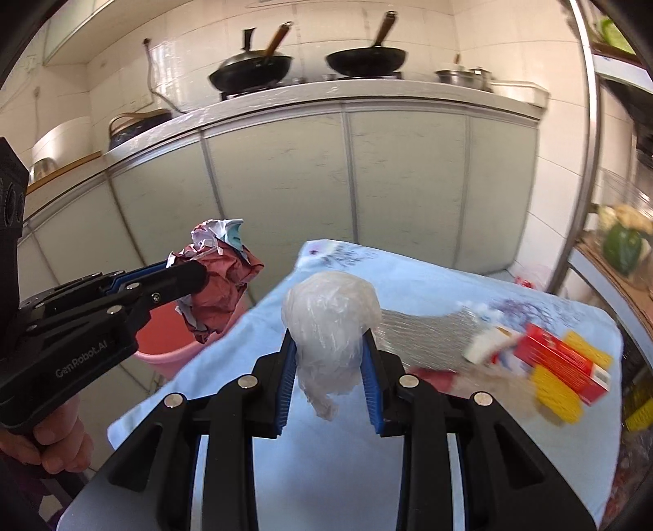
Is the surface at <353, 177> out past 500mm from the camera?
Yes.
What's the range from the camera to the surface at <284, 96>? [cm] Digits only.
51.7
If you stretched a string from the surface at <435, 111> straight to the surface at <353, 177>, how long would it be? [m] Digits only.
0.327
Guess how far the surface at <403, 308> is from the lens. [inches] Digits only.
11.9
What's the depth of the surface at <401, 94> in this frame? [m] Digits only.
0.534
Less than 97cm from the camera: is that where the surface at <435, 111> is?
Yes.
